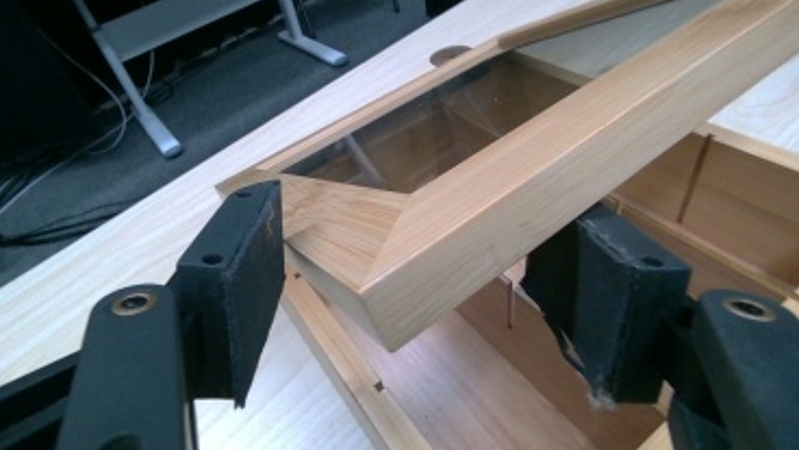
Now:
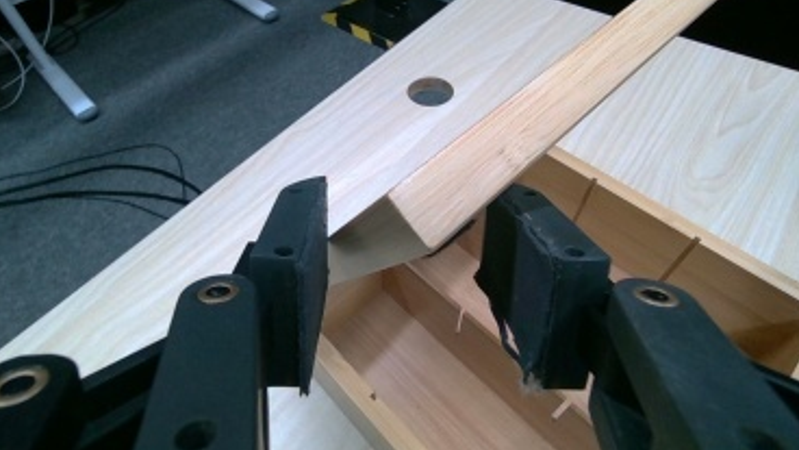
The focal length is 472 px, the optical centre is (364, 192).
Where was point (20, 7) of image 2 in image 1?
[127, 65]
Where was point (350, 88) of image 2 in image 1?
[375, 60]
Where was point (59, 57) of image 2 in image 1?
[156, 107]
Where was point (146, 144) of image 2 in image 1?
hidden
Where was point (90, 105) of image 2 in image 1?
[175, 144]
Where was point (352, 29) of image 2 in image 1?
hidden
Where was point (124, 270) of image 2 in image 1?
[144, 209]
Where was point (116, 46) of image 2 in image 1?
[203, 96]
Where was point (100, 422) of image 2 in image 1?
on the gripper
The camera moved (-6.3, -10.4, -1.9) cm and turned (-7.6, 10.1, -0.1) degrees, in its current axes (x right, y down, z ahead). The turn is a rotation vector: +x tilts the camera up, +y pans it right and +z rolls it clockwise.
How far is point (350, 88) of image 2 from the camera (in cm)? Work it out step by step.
Match in image 1: (375, 60)
Lens distortion: small
Corrected for the turn = (375, 60) rotated by (7.6, -10.1, 0.1) degrees = (290, -13)
Parallax in y = -13 - 88 = -101 px
Pixels from centre = -13 - 192 = -205 px
Depth = (focal length × move down - pixels from centre × move ahead) / parallax = (472 × (-10.4) - (-205) × (-1.9)) / (-101) = (-4908.8 - 389.5) / (-101) = -5298.3 / (-101) = 52.5 cm
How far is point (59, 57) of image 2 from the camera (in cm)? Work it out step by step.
Match in image 1: (156, 107)
Lens distortion: small
Corrected for the turn = (156, 107) rotated by (7.6, -10.1, 0.1) degrees = (37, 27)
Parallax in y = 27 - 57 = -30 px
Pixels from centre = 27 - 192 = -165 px
Depth = (focal length × move down - pixels from centre × move ahead) / parallax = (472 × (-10.4) - (-165) × (-1.9)) / (-30) = (-4908.8 - 313.5) / (-30) = -5222.3 / (-30) = 174.1 cm
